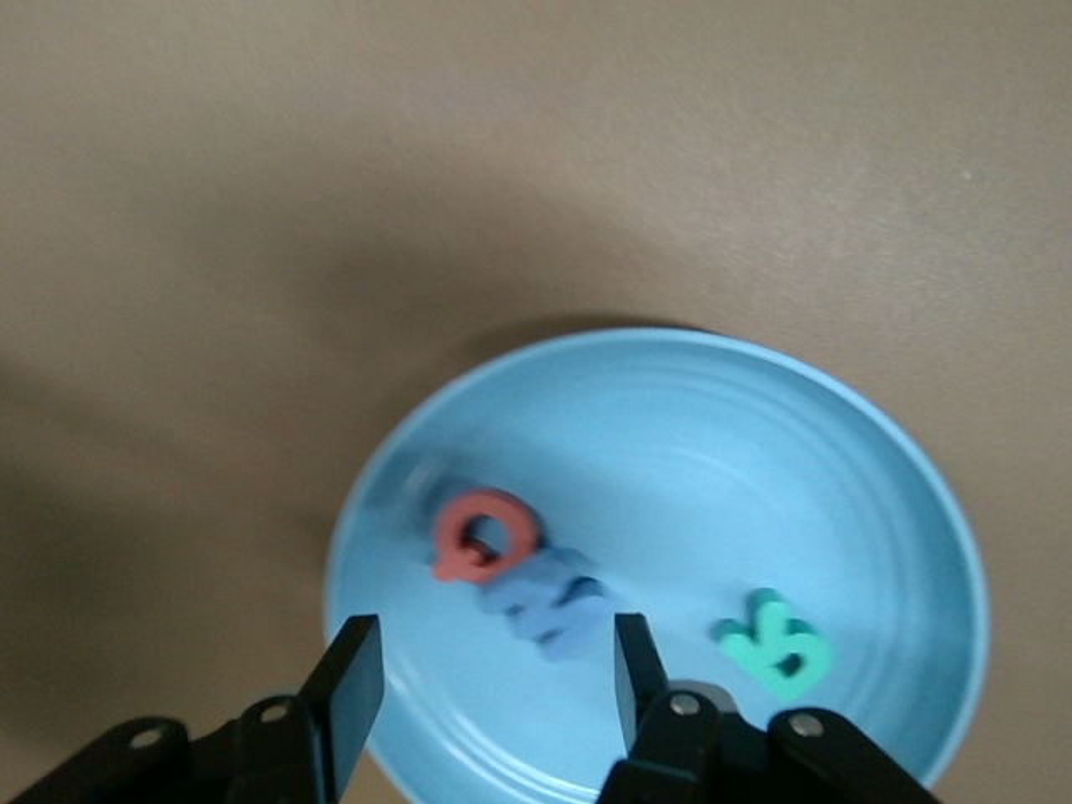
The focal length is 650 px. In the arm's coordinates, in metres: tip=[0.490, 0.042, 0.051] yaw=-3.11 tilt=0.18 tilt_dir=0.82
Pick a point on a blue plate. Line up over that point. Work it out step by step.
Blue plate: pixel (700, 464)
Where the gripper would land: (523, 555)
Gap right in the image: about 0.055 m
Gap up in the image: about 0.030 m
Image right, in the arm's axes = (cos(yaw), sin(yaw)) = (cos(-3.11), sin(-3.11)) = (-1.000, -0.032)
Image up, in the arm's axes = (-sin(yaw), cos(yaw)) = (0.032, -1.000)
Move = gap right * image right + gap up * image up = 0.055 * (-1.000, -0.032) + 0.030 * (0.032, -1.000) = (-0.054, -0.032) m
Goal = tip + move = (0.490, 0.042) + (-0.054, -0.032) = (0.436, 0.010) m
Distance to move = sqrt((-0.054)^2 + (-0.032)^2) = 0.063 m
Lined up before moving (within 0.02 m)? 0.063 >= 0.02, so no
